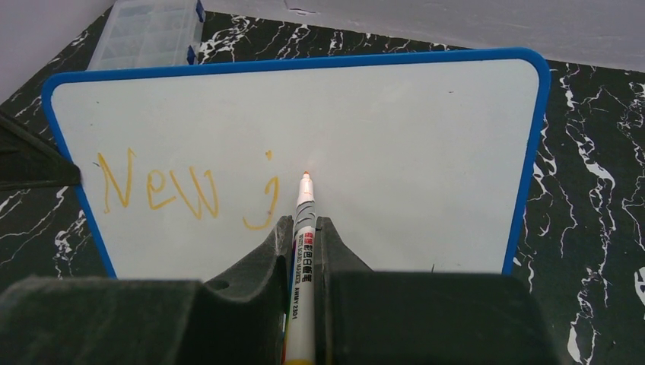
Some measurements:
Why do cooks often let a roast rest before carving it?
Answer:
To keep the meat juicy
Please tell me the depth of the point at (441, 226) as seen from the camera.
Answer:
8.6 inches
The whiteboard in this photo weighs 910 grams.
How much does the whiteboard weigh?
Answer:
The whiteboard weighs 910 grams.
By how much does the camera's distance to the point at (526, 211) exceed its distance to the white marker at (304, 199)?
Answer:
6.1 inches
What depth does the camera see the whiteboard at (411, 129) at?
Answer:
7.6 inches
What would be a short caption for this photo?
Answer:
Gripper writing on a whiteboard
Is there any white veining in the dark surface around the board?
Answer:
Yes, the dark surface has white veins.
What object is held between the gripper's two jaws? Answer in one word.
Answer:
Marker
